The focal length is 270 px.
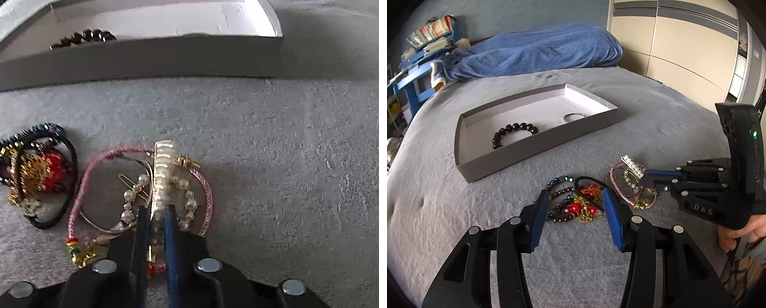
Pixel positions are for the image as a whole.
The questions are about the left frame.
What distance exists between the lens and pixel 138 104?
0.191m

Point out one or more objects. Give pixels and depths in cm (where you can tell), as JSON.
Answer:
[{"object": "pink cord bracelet", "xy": [87, 187]}, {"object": "pearl hair clip", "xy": [164, 169], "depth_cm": 14.3}]

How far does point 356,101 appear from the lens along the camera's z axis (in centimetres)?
18.4

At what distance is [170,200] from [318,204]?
0.261 feet

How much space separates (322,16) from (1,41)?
41.7 cm

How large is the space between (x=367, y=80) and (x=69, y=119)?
0.262m

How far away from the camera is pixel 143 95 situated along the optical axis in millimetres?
198

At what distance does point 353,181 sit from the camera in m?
0.138

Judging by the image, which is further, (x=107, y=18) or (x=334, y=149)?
(x=107, y=18)

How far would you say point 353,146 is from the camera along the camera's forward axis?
15.5cm

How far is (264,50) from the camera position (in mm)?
185

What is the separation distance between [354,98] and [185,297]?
0.198m

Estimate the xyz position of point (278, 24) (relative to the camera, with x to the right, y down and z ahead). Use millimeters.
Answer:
(75, -104, 193)

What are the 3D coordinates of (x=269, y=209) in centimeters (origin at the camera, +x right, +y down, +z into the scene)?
(4.1, 2.8, 13.2)

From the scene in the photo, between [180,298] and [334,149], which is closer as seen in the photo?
[180,298]

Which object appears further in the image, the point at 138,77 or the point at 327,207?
the point at 138,77

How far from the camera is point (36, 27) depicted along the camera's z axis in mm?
299

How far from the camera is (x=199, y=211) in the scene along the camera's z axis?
133 millimetres
